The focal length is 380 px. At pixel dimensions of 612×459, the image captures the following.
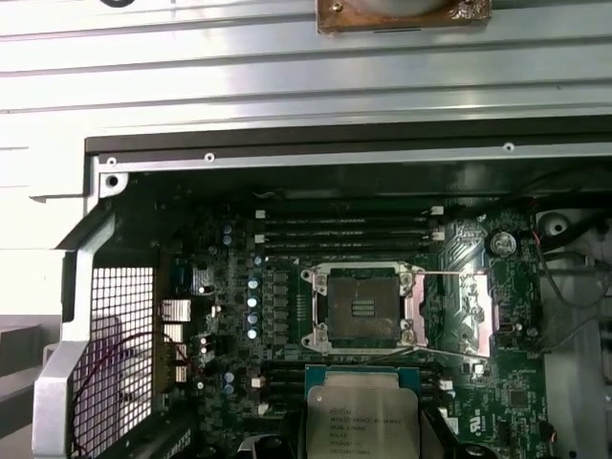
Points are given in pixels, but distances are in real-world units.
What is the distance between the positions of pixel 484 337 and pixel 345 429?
20.6cm

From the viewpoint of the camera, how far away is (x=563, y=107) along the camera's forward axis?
0.332 m

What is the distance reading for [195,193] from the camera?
282 millimetres

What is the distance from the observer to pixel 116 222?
201mm

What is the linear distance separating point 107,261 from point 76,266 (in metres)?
0.024

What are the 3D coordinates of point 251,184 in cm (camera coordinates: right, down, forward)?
(-3.5, -3.3, 24.5)

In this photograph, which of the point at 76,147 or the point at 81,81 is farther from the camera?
the point at 81,81

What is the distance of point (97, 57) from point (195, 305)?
0.250 m

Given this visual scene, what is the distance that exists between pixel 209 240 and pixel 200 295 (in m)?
0.047

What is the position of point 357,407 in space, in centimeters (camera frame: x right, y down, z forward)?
(1.9, 6.3, 13.7)

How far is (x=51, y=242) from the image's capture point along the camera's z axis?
188 millimetres

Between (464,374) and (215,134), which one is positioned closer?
(215,134)

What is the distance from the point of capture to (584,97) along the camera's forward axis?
0.331 metres

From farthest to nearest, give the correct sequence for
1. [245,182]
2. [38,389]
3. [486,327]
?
[486,327] → [245,182] → [38,389]

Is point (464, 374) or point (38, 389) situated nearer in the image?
point (38, 389)

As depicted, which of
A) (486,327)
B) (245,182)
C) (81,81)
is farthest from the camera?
(81,81)

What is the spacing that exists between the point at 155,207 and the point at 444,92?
0.869ft

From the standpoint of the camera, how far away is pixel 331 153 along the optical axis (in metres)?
0.175

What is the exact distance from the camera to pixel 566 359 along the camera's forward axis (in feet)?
0.993

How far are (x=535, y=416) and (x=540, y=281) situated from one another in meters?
0.107

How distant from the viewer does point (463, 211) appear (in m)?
0.307

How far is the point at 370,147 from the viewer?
0.173 meters

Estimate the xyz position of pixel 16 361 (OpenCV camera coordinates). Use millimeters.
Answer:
(-251, 110, 326)
